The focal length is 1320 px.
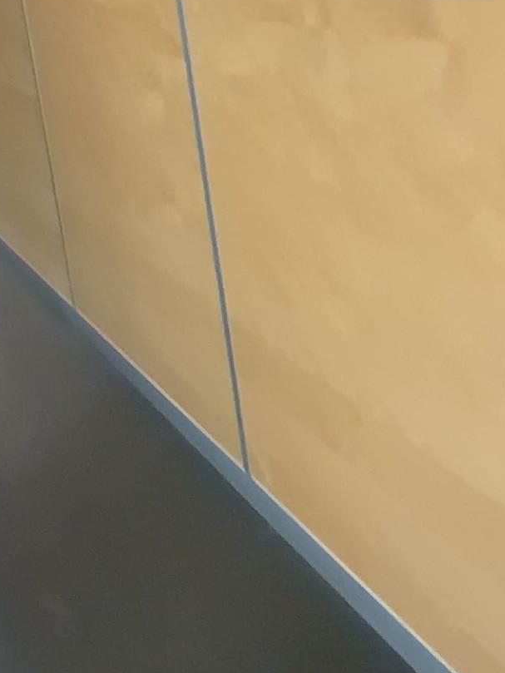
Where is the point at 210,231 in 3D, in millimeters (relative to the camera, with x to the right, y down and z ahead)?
(-96, -234, 2973)

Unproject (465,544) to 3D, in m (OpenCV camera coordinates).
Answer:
(0.34, 0.33, 2.17)

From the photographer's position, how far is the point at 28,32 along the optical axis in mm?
4282

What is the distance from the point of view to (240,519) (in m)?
3.15

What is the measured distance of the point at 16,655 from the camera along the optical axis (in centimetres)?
270

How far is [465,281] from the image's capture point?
6.40ft

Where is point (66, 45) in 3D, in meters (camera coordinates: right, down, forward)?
(-0.55, -0.85, 3.81)

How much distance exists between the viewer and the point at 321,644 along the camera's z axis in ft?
8.59

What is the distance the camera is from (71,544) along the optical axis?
3.13 metres

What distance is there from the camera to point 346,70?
2.13 m

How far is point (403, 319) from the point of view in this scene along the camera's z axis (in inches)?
85.7

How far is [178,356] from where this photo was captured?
346cm
